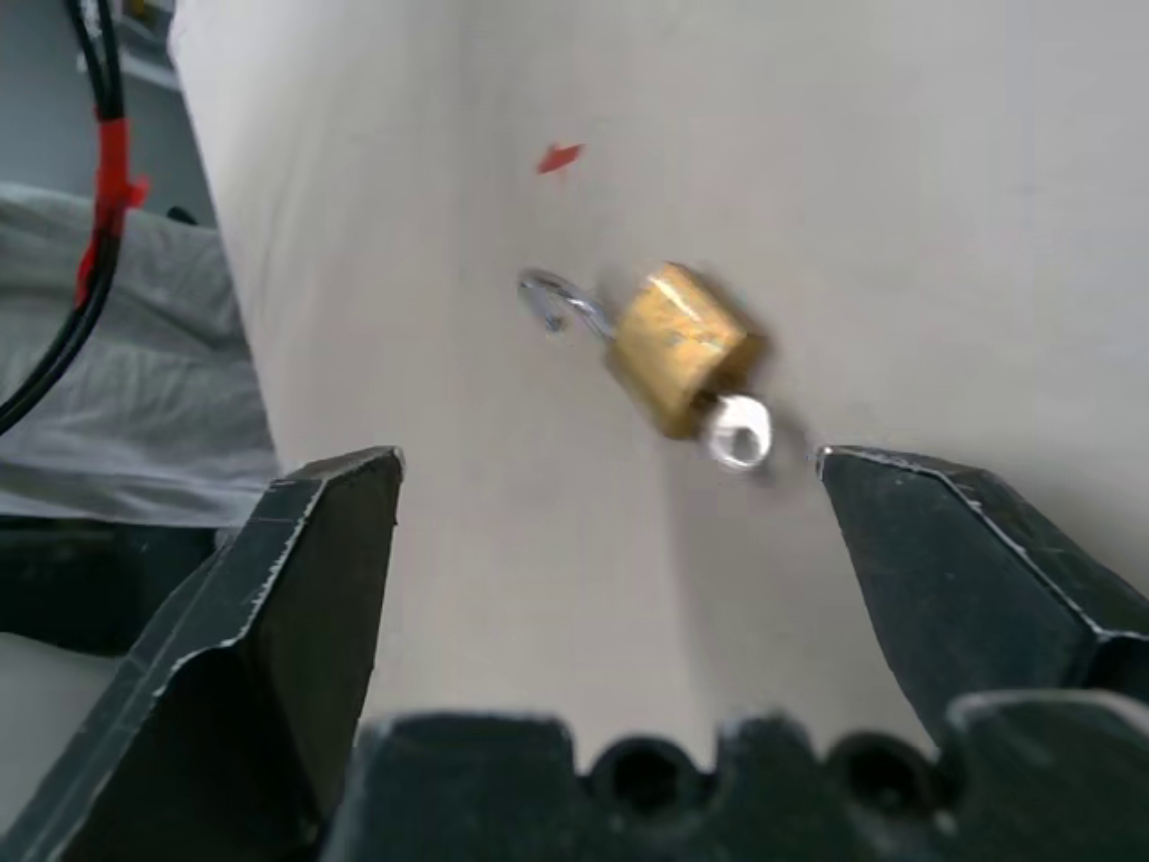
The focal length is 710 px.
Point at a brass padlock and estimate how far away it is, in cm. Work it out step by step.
Location: (684, 354)
Opposite edges: (625, 386), (710, 293)
Size in the image = √((710 − 625)² + (386 − 293)²) = 126 px
Actual size ≈ 2.3 cm
Distance = focal length × actual size / size in the image = 710 × 2.3 / 126 = 13.0 cm
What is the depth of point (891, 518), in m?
0.084
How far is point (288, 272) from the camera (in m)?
0.274
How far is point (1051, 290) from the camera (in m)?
0.090
